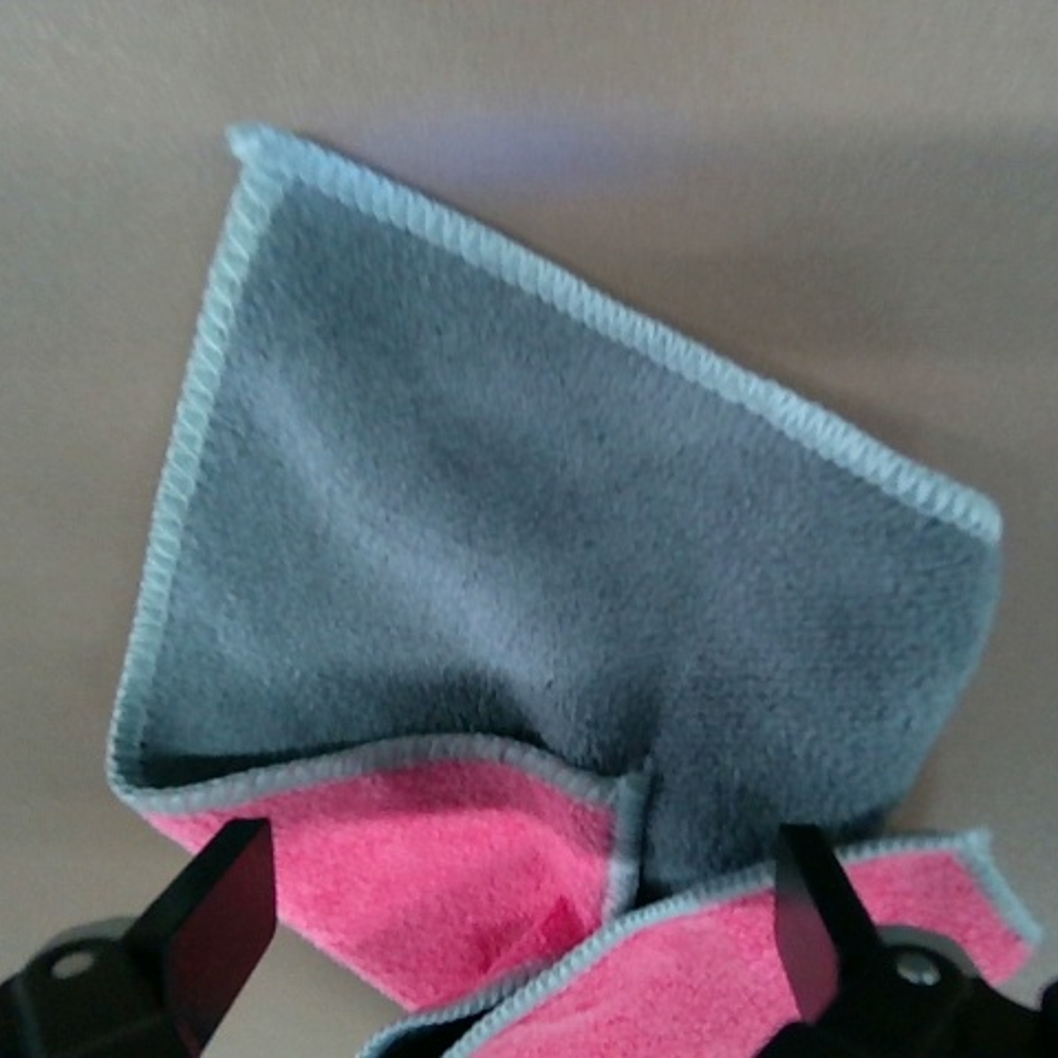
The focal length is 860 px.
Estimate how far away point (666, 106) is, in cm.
12.6
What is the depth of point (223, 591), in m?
0.16
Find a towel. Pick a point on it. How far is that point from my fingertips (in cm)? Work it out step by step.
Where the fingertips would meet: pixel (533, 843), depth ≈ 16.4 cm
Towel: pixel (468, 501), depth ≈ 14.9 cm
Ahead = object depth - fingertip depth = 14.9 - 16.4 = -1.5 cm
Right of the fingertips ≈ -1.0 cm
Down from the fingertips ≈ -6.5 cm
Distance = √(ahead² + right² + down²) = √((-1.5)² + (-1.0)² + (-6.5)²) = 6.7 cm
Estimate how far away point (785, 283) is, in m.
0.14
